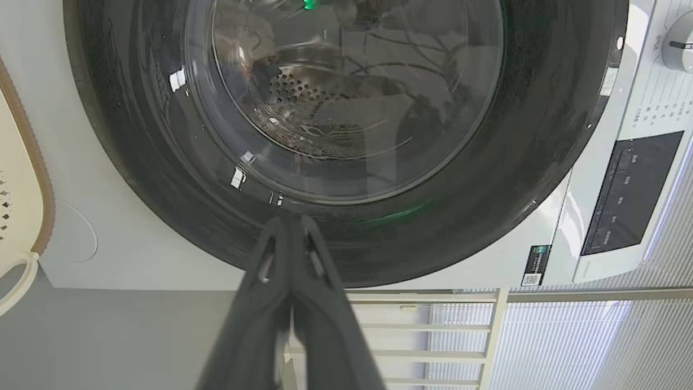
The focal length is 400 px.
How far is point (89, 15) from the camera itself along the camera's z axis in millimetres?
282

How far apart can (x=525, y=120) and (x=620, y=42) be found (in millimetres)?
85

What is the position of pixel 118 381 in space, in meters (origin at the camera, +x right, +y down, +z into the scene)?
(-0.417, 0.344, 0.709)

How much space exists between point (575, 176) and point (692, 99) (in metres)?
0.12

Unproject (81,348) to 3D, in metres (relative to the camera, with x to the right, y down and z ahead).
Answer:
(-0.424, 0.249, 0.607)

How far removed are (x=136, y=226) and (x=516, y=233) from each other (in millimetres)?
428

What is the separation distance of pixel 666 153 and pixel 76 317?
798 mm

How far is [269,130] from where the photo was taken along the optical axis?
0.39 meters

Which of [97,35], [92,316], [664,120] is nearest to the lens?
[97,35]

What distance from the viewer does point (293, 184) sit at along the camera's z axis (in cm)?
40.6

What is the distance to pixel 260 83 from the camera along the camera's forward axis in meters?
0.36

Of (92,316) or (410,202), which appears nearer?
(410,202)

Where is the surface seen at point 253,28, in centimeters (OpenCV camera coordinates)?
(-8.3, -15.0, 33.8)

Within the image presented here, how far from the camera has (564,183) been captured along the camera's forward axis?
0.42 metres

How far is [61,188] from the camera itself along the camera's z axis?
1.366ft

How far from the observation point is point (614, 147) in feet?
1.32

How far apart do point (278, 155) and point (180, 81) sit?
4.70 inches

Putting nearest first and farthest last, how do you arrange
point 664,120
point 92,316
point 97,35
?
point 97,35 < point 664,120 < point 92,316

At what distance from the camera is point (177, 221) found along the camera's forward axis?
0.39 metres

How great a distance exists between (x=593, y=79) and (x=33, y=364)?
0.72 metres

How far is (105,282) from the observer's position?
499 mm

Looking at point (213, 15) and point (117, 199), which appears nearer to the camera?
point (213, 15)

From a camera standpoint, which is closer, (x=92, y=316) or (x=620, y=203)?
(x=620, y=203)
